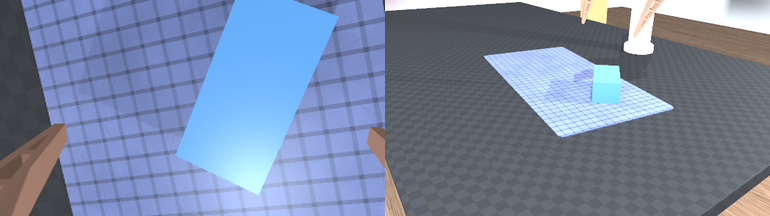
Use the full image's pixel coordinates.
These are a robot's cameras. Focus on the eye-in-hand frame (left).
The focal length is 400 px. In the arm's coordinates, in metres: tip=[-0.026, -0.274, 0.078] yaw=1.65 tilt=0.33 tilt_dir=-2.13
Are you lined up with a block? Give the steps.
Block: at (254, 85)
Spot straight below the gripper: (248, 92)
Error right in the image ≈ 0.003 m
Error up in the image ≈ 0.004 m
Image right, in the arm's axes = (cos(yaw), sin(yaw)) = (cos(1.65), sin(1.65)) = (-0.079, 0.997)
Image up, in the arm's axes = (-sin(yaw), cos(yaw)) = (-0.997, -0.079)
Move = error right · image right + error up · image up = 0.003 · (-0.079, 0.997) + 0.004 · (-0.997, -0.079) = (-0.004, 0.003) m
New position = tip + move = (-0.026, -0.274) + (-0.004, 0.003) = (-0.030, -0.271) m
Length of the move = √((-0.004)² + 0.003²) = 0.005 m
Lined up (within 0.02 m)? 0.005 < 0.02, so yes
